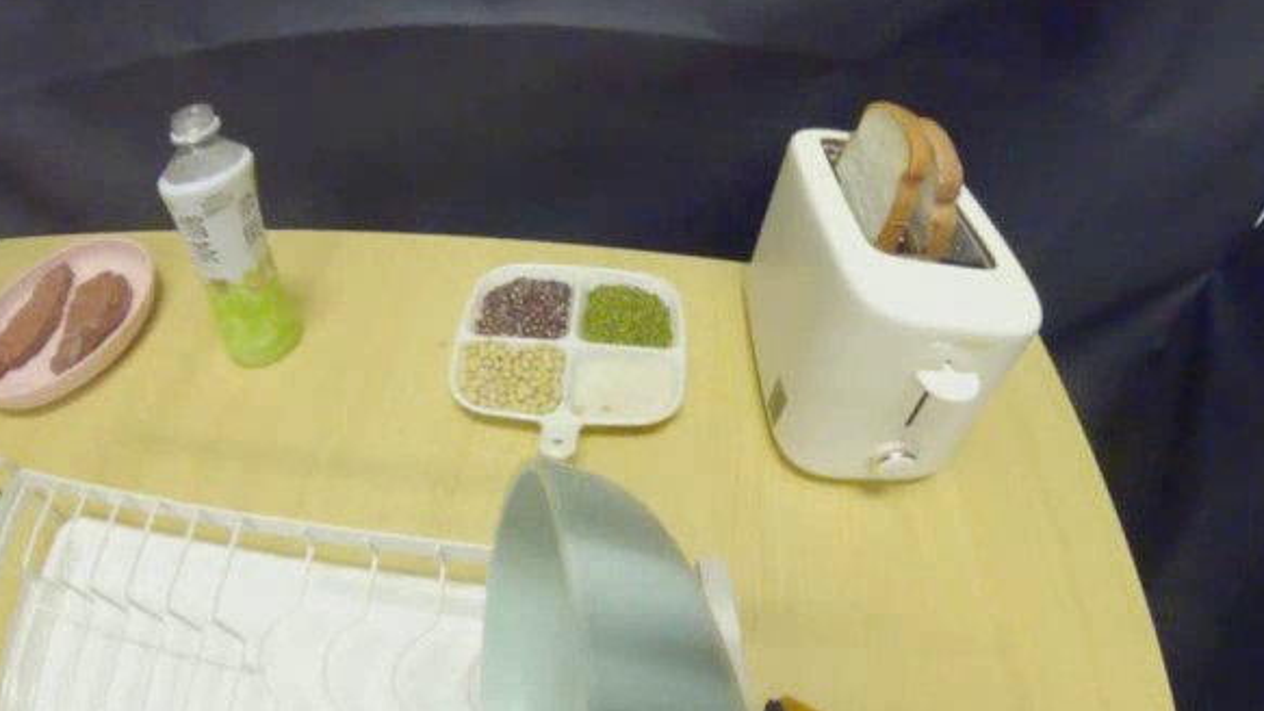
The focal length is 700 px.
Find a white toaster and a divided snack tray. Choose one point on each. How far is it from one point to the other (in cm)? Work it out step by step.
White toaster: pixel (892, 332), depth ≈ 35.7 cm
Divided snack tray: pixel (621, 376), depth ≈ 46.9 cm
Offset in the image plane ≈ 15.7 cm
Depth offset = 46.9 − 35.7 = 11.2 cm
Distance = √(offset in the image plane² + depth offset²) = √(15.7² + 11.2²) = 19.3 cm
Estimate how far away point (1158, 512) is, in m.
0.825
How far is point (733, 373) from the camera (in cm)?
50.9
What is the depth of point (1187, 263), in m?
0.707
